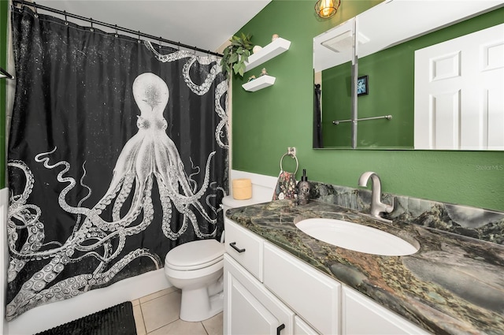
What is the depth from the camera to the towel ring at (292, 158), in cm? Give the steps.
Opposite edges: (288, 152), (288, 172)
True size across the line of sight ≈ 13.7 cm
Size in pixels = 172 − 152 = 20 px
Focal length ≈ 220 px
Depth = focal length × true size ÷ size in pixels = 220 × 13.7 ÷ 20 = 150.7 cm
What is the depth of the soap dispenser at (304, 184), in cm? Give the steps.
Opposite edges: (303, 168), (303, 204)
True size across the line of sight ≈ 21.2 cm
Size in pixels = 204 − 168 = 36 px
Depth = focal length × true size ÷ size in pixels = 220 × 21.2 ÷ 36 = 129.6 cm
